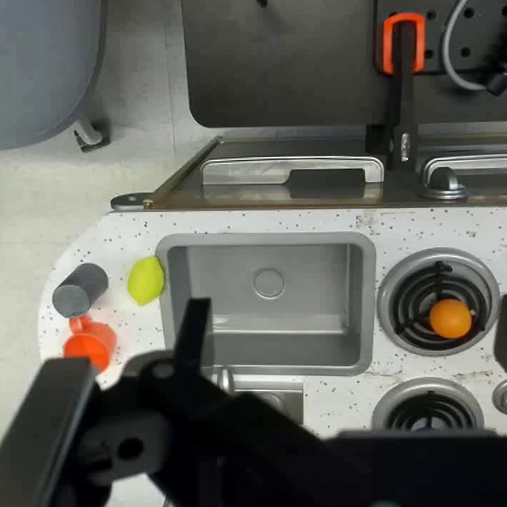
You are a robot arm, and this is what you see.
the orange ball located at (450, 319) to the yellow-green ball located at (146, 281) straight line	34 cm
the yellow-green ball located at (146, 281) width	4 cm
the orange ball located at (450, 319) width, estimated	5 cm
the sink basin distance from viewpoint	61 cm
